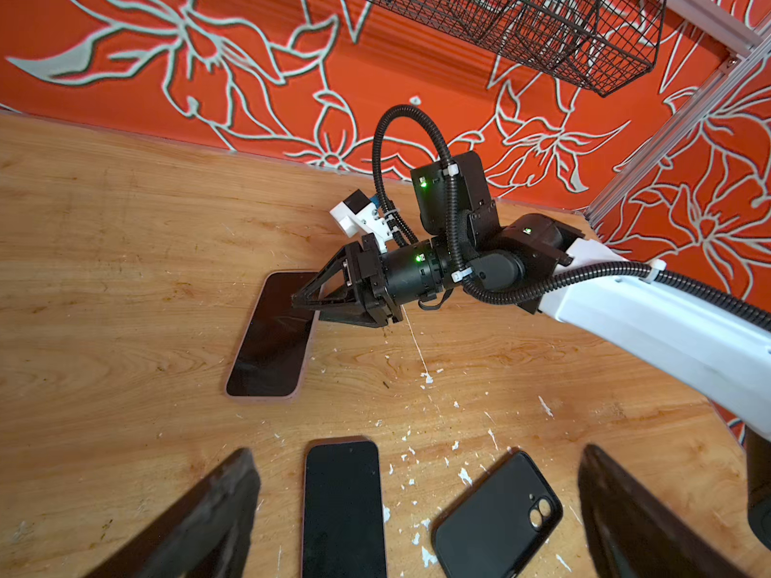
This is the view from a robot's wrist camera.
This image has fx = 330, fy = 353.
[INFO] Camera frame vertical offset sign from the gripper axis for the black phone case at (487, 537): down
[INFO] TCP to the black phone case at (487, 537) along tool axis: 12.0 centimetres
[INFO] TCP lateral offset to the black phone case at (487, 537): right: 7.7 centimetres
